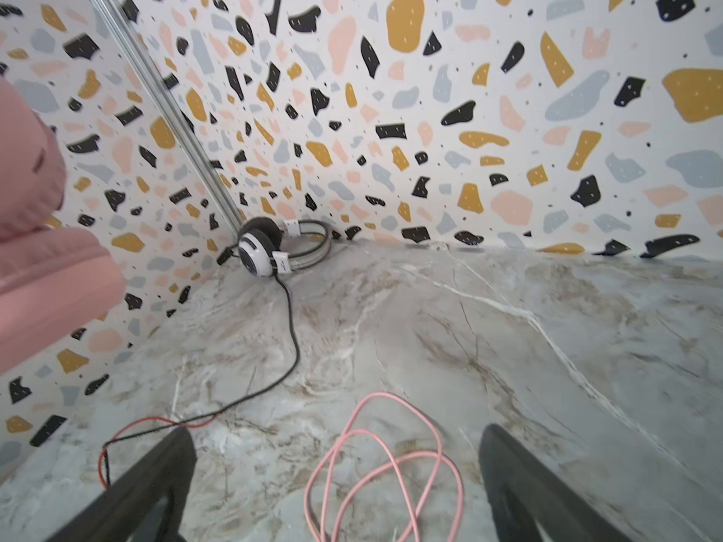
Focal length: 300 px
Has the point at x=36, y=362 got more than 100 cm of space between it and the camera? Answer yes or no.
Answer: No
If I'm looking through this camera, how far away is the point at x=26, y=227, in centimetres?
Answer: Around 12.8 cm
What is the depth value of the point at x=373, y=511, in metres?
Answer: Around 0.307 m
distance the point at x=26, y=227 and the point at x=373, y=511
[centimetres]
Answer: Around 34.4 cm
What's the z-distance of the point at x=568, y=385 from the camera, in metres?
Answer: Around 0.344 m
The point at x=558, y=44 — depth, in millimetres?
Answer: Around 359 mm
